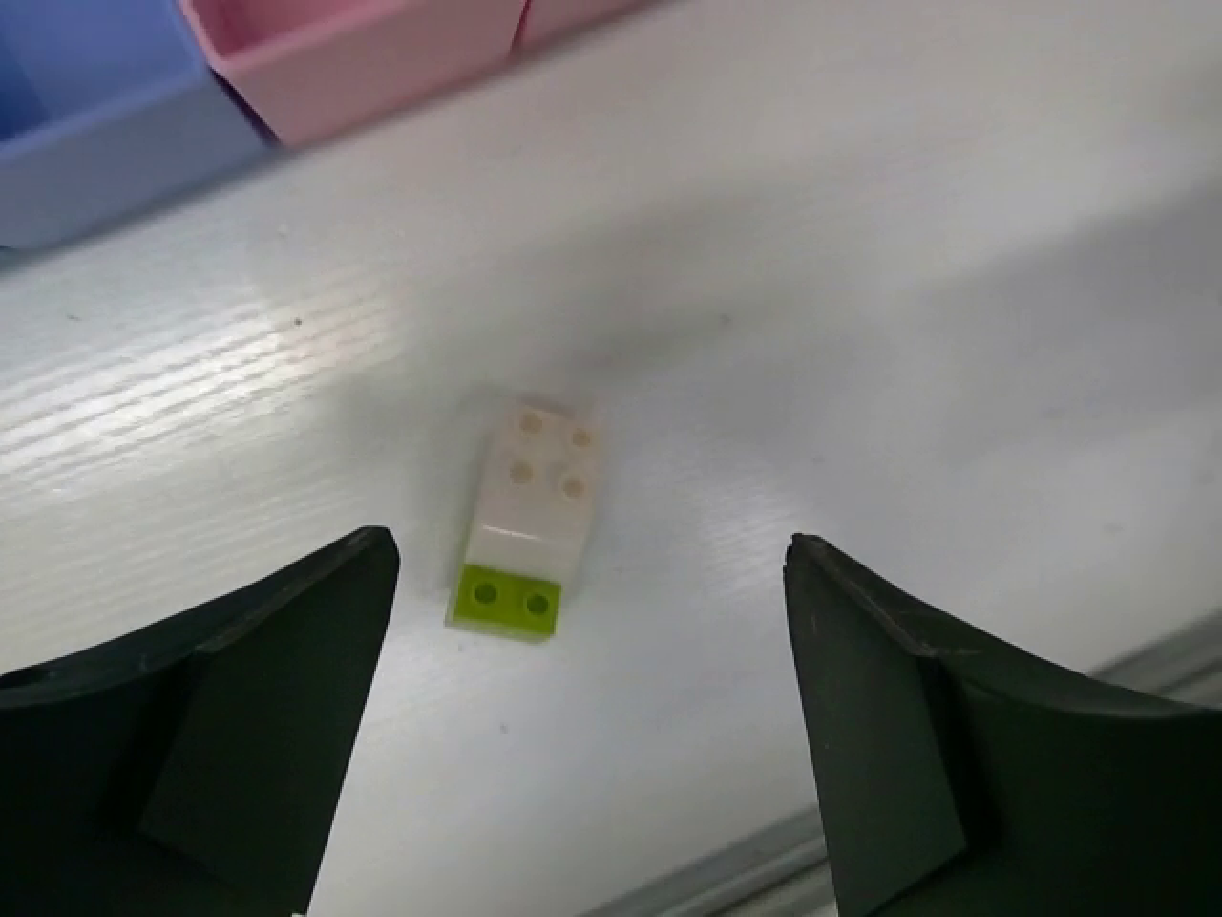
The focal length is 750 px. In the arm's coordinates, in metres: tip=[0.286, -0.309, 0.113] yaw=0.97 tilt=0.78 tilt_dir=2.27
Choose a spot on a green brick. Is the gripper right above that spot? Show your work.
Green brick: pixel (503, 602)
Where the gripper would land: (526, 485)
Gap right in the image ≈ -0.009 m
Gap up in the image ≈ -0.035 m
Image right, in the arm's axes = (cos(yaw), sin(yaw)) = (cos(0.97), sin(0.97)) = (0.565, 0.825)
Image up, in the arm's axes = (-sin(yaw), cos(yaw)) = (-0.825, 0.565)
Move = gap right × image right + gap up × image up = -0.009 × (0.565, 0.825) + (-0.035) × (-0.825, 0.565) = (0.024, -0.027) m
New position = tip + move = (0.286, -0.309) + (0.024, -0.027) = (0.310, -0.336) m
Length of the move = √(0.024² + (-0.027)²) = 0.036 m
Lined up (within 0.02 m)? 0.036 ≥ 0.02, so no
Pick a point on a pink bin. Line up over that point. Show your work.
Pink bin: pixel (319, 67)
Where the gripper would land: (526, 485)
Gap right in the image ≈ -0.050 m
Gap up in the image ≈ 0.101 m
Image right, in the arm's axes = (cos(yaw), sin(yaw)) = (cos(0.97), sin(0.97)) = (0.565, 0.825)
Image up, in the arm's axes = (-sin(yaw), cos(yaw)) = (-0.825, 0.565)
Move = gap right × image right + gap up × image up = -0.050 × (0.565, 0.825) + 0.101 × (-0.825, 0.565) = (-0.112, 0.016) m
New position = tip + move = (0.286, -0.309) + (-0.112, 0.016) = (0.174, -0.293) m
Length of the move = √((-0.112)² + 0.016²) = 0.113 m
Lined up to begin with (within 0.02 m)? 0.113 ≥ 0.02, so no
